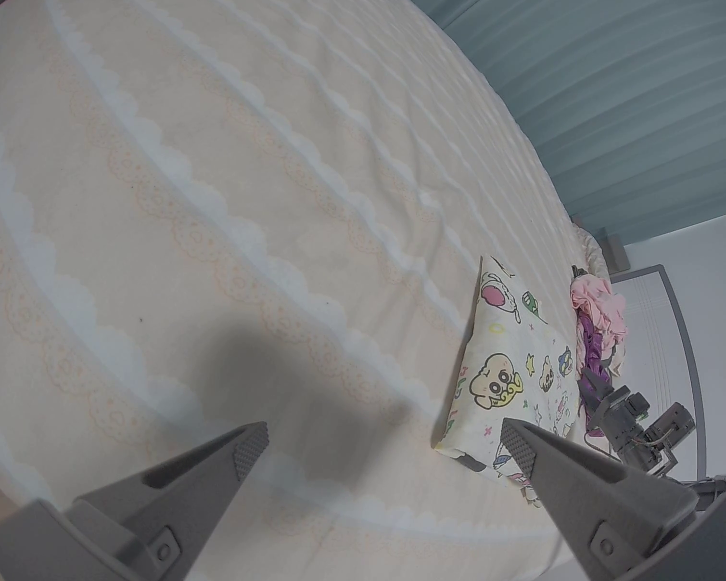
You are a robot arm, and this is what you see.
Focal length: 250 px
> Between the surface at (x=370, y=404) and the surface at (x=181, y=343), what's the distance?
Approximately 10.0 cm.
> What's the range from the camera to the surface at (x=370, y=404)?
13.3 cm from the camera.
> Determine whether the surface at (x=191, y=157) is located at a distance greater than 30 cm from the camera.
no
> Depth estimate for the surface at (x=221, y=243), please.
11.2 cm, roughly.
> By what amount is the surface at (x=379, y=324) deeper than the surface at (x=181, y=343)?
Roughly 6.4 cm farther from the camera.
